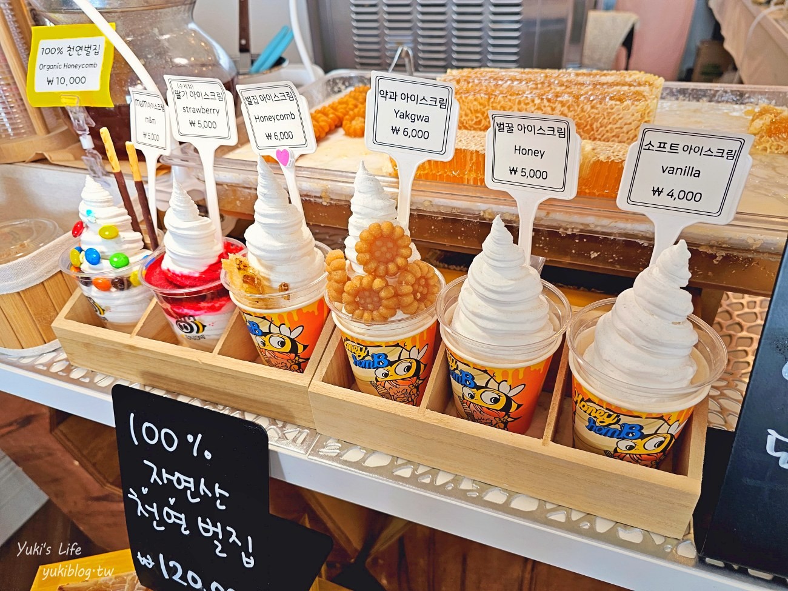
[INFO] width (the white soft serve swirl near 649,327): 6.2cm
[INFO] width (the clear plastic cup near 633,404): 10.4cm
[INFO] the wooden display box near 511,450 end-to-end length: 29.6cm
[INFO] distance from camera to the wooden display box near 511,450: 53.4cm
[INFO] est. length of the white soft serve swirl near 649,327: 10.1cm
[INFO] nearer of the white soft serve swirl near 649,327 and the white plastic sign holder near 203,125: the white soft serve swirl
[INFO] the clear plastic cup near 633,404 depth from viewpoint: 49.9cm
